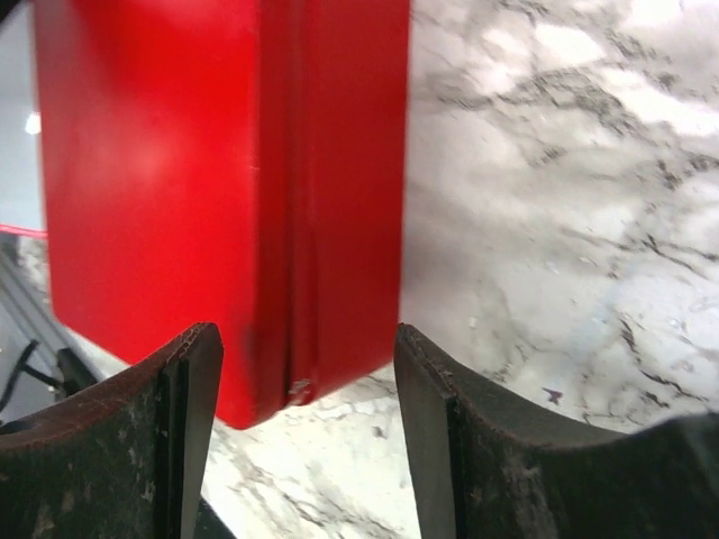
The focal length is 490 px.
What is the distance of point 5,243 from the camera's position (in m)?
0.53

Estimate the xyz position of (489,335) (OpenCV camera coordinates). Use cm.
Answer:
(4.9, 2.5, 18.9)

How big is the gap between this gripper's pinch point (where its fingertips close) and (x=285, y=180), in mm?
49

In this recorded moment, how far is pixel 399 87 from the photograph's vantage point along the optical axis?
191 mm

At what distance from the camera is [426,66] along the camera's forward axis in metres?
0.19

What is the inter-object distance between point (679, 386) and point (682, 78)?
91 millimetres

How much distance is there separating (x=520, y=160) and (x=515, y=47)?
0.04m

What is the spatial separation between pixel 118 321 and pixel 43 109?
0.419 ft

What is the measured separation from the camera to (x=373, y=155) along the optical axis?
0.18m

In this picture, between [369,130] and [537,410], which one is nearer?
[537,410]

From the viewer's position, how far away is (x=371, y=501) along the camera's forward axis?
0.779 ft

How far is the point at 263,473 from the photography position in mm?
287

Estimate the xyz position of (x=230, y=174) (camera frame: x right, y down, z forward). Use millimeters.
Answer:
(-41, -30, 152)

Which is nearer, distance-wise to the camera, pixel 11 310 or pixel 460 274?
pixel 460 274

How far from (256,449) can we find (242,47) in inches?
9.01

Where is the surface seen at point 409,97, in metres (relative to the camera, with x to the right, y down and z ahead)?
(0.020, -0.069, 0.197)

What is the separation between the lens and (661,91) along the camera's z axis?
0.15 metres

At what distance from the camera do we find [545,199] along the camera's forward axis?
0.17m

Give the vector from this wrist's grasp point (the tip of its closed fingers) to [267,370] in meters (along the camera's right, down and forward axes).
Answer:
(-0.014, 0.013, 0.011)

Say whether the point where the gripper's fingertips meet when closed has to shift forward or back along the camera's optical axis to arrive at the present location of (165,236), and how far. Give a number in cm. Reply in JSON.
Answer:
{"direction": "forward", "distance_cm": 3.1}

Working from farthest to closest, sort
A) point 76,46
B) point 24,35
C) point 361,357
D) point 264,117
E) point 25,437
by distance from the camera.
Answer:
point 24,35
point 76,46
point 361,357
point 264,117
point 25,437

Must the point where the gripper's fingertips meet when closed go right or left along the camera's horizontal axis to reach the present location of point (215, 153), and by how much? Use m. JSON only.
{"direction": "left", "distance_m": 0.030}

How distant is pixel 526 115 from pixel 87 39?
0.19 metres

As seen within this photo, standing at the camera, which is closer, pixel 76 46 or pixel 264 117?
pixel 264 117

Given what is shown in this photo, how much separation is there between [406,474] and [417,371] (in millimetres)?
135

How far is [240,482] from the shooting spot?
0.991 feet

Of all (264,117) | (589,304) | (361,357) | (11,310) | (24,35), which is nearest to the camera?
(264,117)
